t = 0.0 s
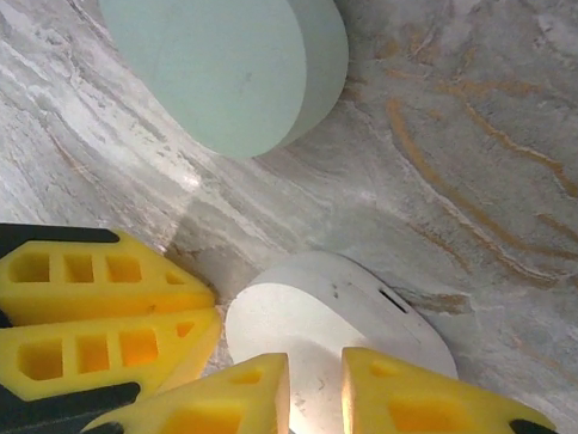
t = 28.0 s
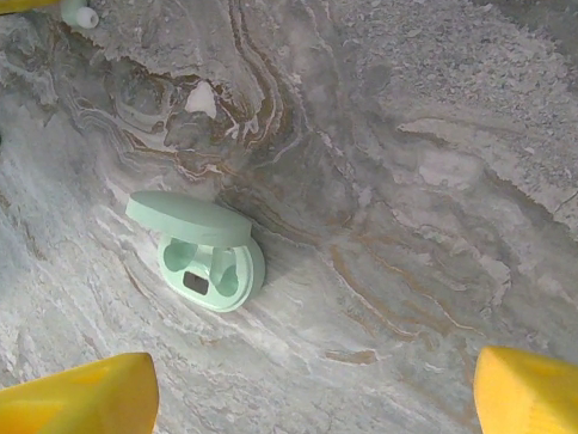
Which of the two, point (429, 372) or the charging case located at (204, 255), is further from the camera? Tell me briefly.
Probably the charging case located at (204, 255).

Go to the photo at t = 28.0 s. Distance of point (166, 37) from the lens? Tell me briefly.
10.1 inches or so.

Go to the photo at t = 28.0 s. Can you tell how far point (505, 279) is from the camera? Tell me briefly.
Around 6.9 inches.

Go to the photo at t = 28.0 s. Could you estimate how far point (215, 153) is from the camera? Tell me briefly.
About 9.6 inches.

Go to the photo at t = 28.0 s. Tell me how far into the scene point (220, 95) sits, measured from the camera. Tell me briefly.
I'd estimate 9.5 inches.

